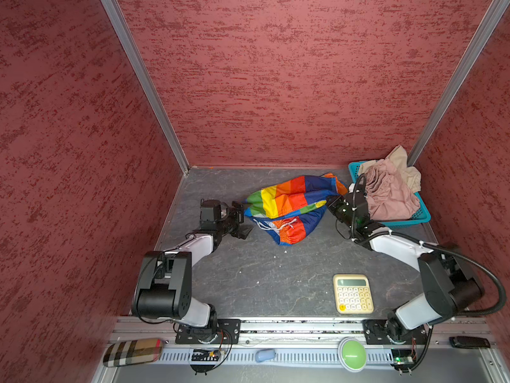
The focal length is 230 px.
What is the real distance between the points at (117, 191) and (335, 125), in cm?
90.4
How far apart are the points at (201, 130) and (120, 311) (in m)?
0.79
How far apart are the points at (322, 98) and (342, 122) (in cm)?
15.6
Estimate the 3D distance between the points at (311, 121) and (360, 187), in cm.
41.4
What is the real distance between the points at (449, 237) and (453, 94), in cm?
58.7
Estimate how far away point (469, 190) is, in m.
0.86
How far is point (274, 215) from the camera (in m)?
0.97
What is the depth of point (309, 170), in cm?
124.9
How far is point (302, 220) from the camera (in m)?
0.99
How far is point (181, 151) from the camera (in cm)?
118.9
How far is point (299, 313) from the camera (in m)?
0.79
